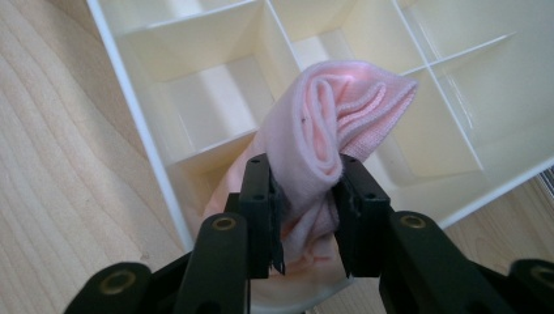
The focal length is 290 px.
**Question:** Of the two, the point at column 393, row 161 and the point at column 76, row 186, which one is farther back? Tell me briefly.
**Answer:** The farther one is the point at column 393, row 161.

**Question:** Work out how far the point at column 452, row 96 is from the point at column 160, row 58. (in inches) Tell me briefly.
**Answer:** Somewhere around 7.3 inches.

**Question:** Which is closer to the camera if you compare the point at column 47, row 51 and the point at column 452, row 96? Tell me briefly.
**Answer:** The point at column 47, row 51 is closer.

**Question:** What's the range from the camera to the point at column 220, row 152? (in inches) Tell me briefly.
**Answer:** Its depth is about 4.4 inches.

**Question:** How much is the distance from the point at column 527, row 128 to the point at column 47, row 51? (in inches) Tell me briefly.
**Answer:** It's about 10.6 inches.

